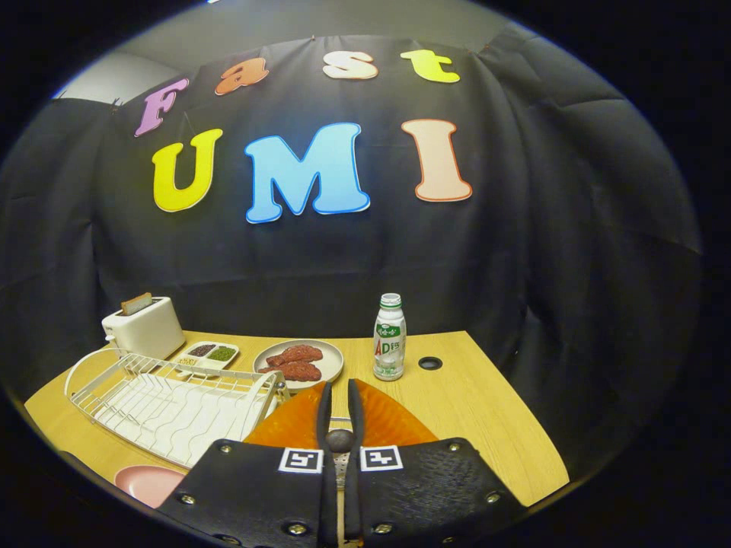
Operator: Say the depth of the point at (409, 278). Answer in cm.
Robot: Looks like 67.9 cm.
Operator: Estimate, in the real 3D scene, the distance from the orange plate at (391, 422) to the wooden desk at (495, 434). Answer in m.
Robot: roughly 0.339 m
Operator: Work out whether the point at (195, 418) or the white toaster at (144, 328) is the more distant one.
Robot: That would be the white toaster at (144, 328).
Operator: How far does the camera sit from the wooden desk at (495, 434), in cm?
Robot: That's 26.9 cm.
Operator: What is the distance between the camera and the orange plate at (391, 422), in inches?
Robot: It's about 3.5 in away.
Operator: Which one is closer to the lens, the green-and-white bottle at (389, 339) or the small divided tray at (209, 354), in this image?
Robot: Closer: the green-and-white bottle
